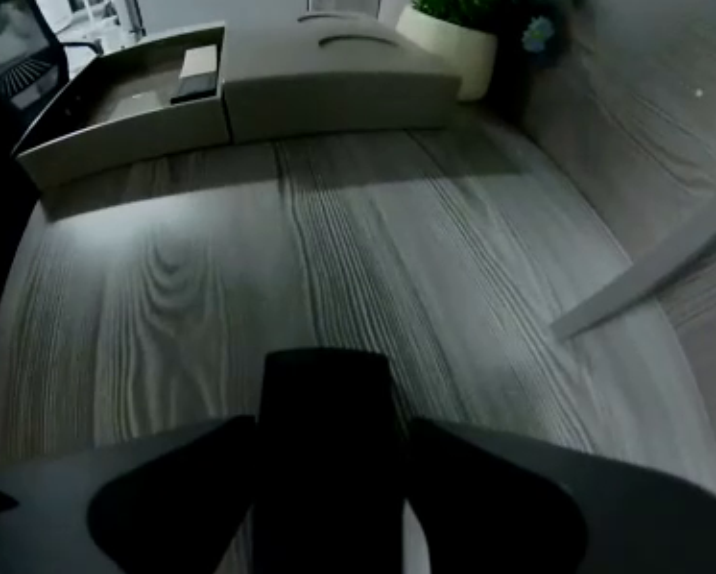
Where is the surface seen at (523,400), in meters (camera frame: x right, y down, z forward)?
(0.079, 0.054, 0.127)

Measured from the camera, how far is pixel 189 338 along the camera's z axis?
0.12 m

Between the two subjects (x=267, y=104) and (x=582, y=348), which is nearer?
(x=582, y=348)

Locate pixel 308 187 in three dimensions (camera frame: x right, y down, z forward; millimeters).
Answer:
(-32, -65, 180)

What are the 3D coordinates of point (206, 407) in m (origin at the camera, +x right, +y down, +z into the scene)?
(-0.062, 0.051, 0.106)

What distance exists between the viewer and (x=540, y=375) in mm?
134

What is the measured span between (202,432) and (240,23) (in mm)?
377

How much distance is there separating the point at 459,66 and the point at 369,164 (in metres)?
0.17

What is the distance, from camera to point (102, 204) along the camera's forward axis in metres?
0.15

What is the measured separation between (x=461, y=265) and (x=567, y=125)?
0.650 ft

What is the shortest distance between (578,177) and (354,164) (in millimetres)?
206

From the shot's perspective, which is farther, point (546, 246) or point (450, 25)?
point (450, 25)

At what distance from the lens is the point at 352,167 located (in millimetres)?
195

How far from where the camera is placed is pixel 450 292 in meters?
0.15

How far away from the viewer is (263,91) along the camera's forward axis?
16.9 centimetres

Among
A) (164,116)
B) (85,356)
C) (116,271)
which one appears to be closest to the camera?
(85,356)

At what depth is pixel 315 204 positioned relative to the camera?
0.17 m

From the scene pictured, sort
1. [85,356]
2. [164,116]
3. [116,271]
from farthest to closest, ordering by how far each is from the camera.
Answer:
[164,116] → [116,271] → [85,356]

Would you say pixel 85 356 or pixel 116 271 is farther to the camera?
pixel 116 271

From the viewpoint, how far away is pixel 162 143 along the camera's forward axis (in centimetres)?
17.6

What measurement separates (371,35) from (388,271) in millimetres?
252

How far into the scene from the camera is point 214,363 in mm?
116

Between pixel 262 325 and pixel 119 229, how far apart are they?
11.8 centimetres
